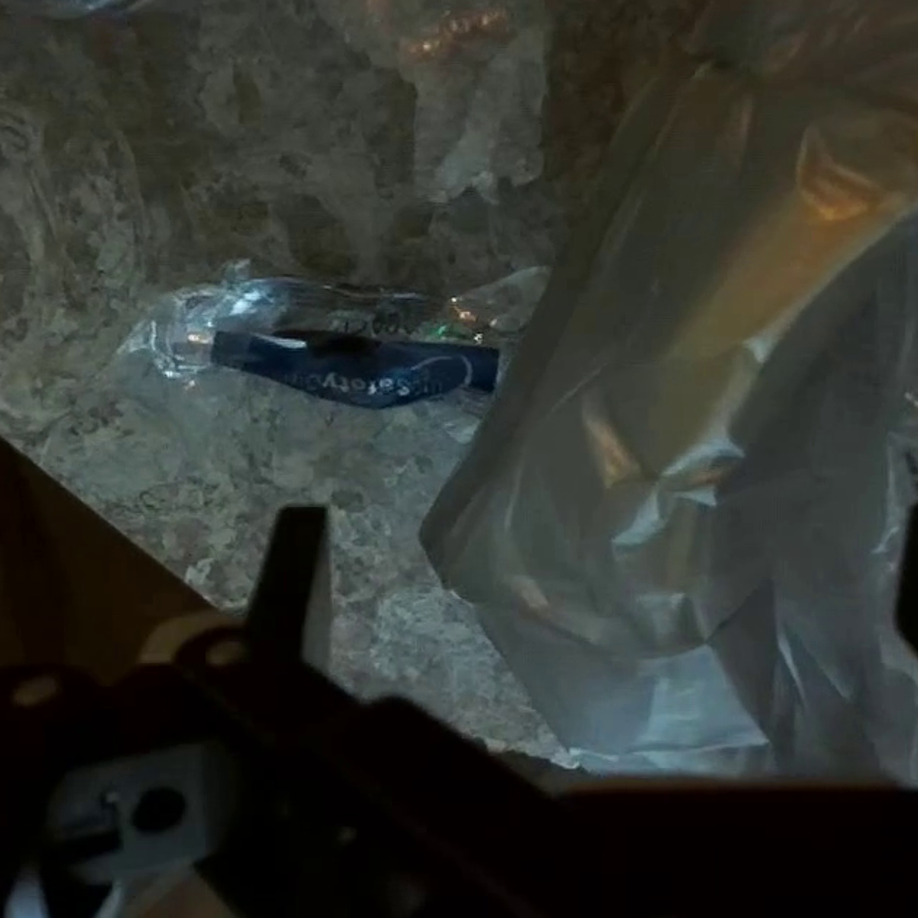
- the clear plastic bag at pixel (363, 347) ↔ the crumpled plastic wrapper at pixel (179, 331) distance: 7.6 cm
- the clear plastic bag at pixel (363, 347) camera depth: 45.0 cm
